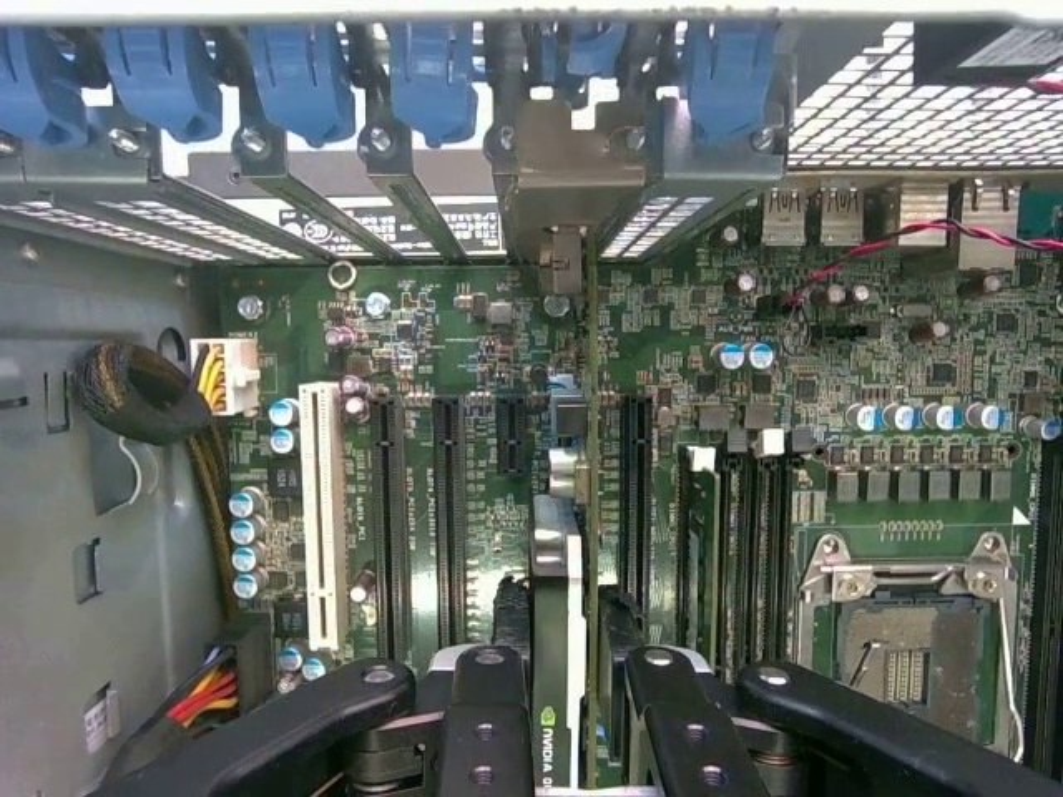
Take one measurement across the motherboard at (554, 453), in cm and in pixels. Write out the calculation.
Physical span ≈ 27.6 cm
Edges: (229, 425), (1040, 496)
Span in pixels = sqrt((1040 - 229)^2 + (496 - 425)^2) = 814 px
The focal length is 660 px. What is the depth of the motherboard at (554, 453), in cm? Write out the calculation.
Depth = focal length * physical span / span in pixels = 660 * 27.6 / 814 = 22.4 cm
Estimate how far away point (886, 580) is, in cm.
22.1
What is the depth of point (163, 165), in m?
0.107
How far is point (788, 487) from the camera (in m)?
0.217
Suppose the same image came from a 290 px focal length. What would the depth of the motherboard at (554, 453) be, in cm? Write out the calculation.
Depth = focal length * physical span / span in pixels = 290 * 27.6 / 814 = 9.8 cm
